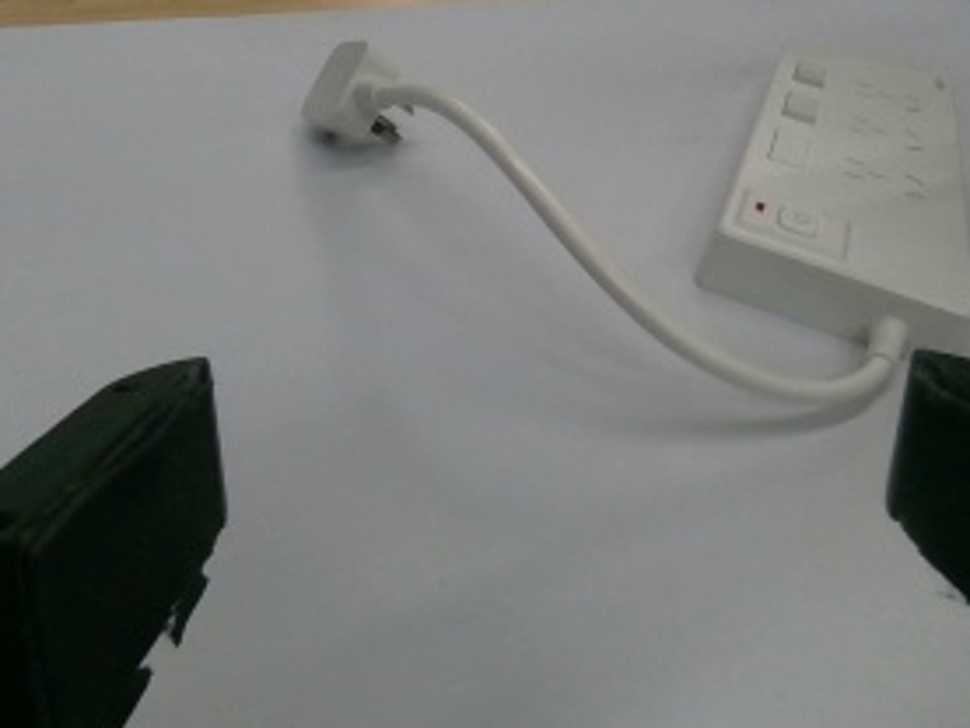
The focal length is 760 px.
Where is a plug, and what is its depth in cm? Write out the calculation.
Location: (337, 110)
Edge pixels: (350, 43), (350, 141)
Size in the image = 141 - 43 = 98 px
True size: about 4.0 cm
Distance from the camera = focal length * true size / size in the image = 760 * 4.0 / 98 = 31.0 cm
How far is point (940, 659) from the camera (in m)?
0.178
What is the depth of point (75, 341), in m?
0.217
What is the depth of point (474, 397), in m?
0.221
